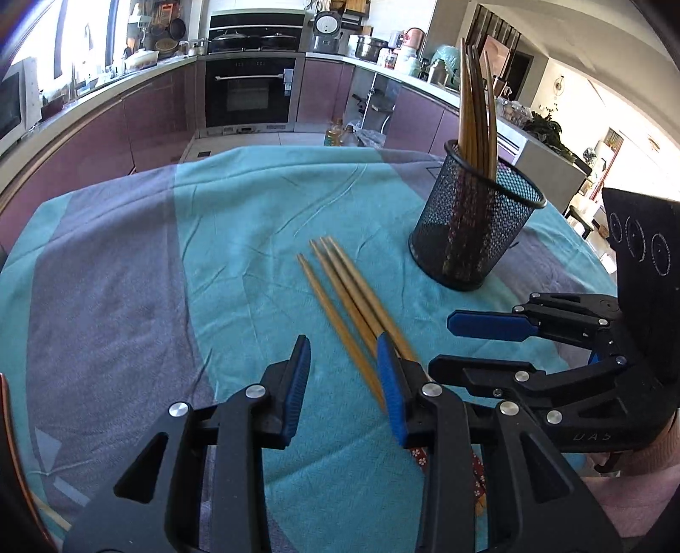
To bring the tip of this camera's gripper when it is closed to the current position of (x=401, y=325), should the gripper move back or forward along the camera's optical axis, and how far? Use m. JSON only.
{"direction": "forward", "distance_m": 0.036}

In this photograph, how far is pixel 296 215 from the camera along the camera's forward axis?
216mm

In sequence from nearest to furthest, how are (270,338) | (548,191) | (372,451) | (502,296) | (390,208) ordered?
(372,451), (270,338), (502,296), (390,208), (548,191)

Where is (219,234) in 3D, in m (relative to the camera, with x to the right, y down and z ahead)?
(-0.094, -0.032, 0.185)

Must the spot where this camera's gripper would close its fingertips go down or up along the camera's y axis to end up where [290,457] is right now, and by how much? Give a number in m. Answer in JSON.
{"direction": "down", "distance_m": 0.052}

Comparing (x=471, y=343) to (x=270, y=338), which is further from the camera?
(x=471, y=343)

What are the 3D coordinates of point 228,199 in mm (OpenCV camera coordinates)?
(-100, -67, 209)

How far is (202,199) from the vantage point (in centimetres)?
20.0

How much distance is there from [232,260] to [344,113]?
217.0cm

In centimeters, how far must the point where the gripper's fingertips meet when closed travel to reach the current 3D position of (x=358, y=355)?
2.1

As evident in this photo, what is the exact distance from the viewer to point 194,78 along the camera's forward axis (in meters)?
1.403

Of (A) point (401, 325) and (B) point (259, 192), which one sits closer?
(A) point (401, 325)

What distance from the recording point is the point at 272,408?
0.239ft

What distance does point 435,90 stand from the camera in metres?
0.840

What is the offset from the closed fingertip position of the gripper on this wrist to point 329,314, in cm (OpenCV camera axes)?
(-0.8, -1.1, 3.0)

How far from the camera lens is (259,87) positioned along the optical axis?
5.588 ft

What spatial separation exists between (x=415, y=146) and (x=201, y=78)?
179.7 centimetres

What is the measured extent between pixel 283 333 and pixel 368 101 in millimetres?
1812

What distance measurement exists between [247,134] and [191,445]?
2.459 m

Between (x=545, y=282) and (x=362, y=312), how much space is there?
22.6cm

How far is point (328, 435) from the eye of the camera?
113mm

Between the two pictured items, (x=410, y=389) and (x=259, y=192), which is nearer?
(x=410, y=389)

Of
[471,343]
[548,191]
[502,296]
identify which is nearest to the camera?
[471,343]

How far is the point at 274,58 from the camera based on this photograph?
1.527 metres

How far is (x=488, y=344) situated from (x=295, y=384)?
0.488 feet

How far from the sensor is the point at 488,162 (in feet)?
0.566

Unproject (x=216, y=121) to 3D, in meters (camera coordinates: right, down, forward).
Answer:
(-1.093, -1.339, 1.813)
